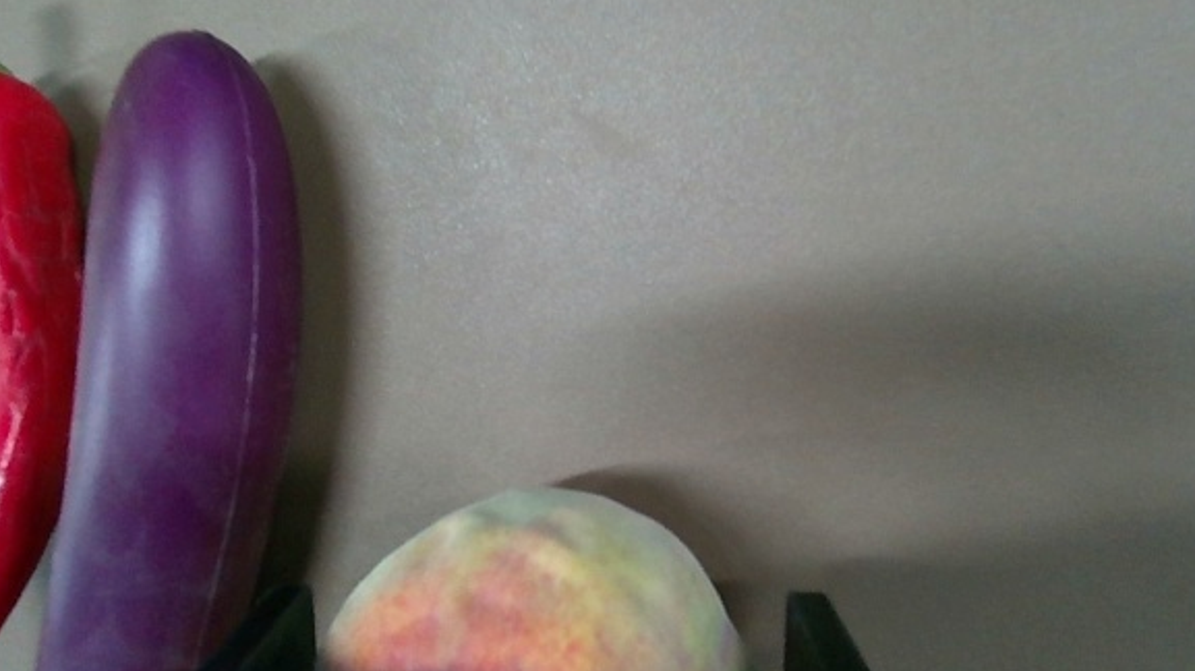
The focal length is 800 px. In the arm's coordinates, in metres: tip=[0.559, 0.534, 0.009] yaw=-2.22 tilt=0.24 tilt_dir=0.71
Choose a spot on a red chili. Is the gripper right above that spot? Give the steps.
Red chili: at (13, 222)
Where the gripper would land: (557, 609)
Offset right in the picture: about -0.116 m
Offset up in the picture: about 0.082 m
Picture right, in the arm's axes = (cos(yaw), sin(yaw)) = (cos(-2.22), sin(-2.22)) = (-0.605, -0.797)
Picture up, in the arm's axes = (-sin(yaw), cos(yaw)) = (0.797, -0.605)
Move = offset right * picture right + offset up * picture up = -0.116 * (-0.605, -0.797) + 0.082 * (0.797, -0.605) = (0.136, 0.043) m
Target = tip + move = (0.559, 0.534) + (0.136, 0.043) = (0.695, 0.577) m
Length of the move = sqrt(0.136^2 + 0.043^2) = 0.143 m
Lined up (within 0.02 m)? 0.143 >= 0.02, so no
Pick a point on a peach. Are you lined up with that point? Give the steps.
Peach: at (543, 636)
Where the gripper would land: (557, 609)
Offset right in the picture: about 0.012 m
Offset up in the picture: about 0.016 m (as if seen from straight overhead; perspective puts the point's pixel below the landing spot)
Picture right, in the arm's axes = (cos(yaw), sin(yaw)) = (cos(-2.22), sin(-2.22)) = (-0.605, -0.797)
Picture up, in the arm's axes = (-sin(yaw), cos(yaw)) = (0.797, -0.605)
Move = offset right * picture right + offset up * picture up = 0.012 * (-0.605, -0.797) + 0.016 * (0.797, -0.605) = (0.005, -0.019) m
Target = tip + move = (0.559, 0.534) + (0.005, -0.019) = (0.564, 0.515) m
Length of the move = sqrt(0.005^2 + (-0.019)^2) = 0.01965 m
Lined up (within 0.02 m)? 0.01965 < 0.02, so yes
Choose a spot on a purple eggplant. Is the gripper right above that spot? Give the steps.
Purple eggplant: at (193, 241)
Where the gripper would land: (557, 609)
Offset right in the picture: about -0.062 m
Offset up in the picture: about 0.076 m
Picture right, in the arm's axes = (cos(yaw), sin(yaw)) = (cos(-2.22), sin(-2.22)) = (-0.605, -0.797)
Picture up, in the arm's axes = (-sin(yaw), cos(yaw)) = (0.797, -0.605)
Move = offset right * picture right + offset up * picture up = -0.062 * (-0.605, -0.797) + 0.076 * (0.797, -0.605) = (0.098, 0.003) m
Target = tip + move = (0.559, 0.534) + (0.098, 0.003) = (0.657, 0.537) m
Length of the move = sqrt(0.098^2 + 0.003^2) = 0.098 m
Lined up (within 0.02 m)? 0.098 >= 0.02, so no
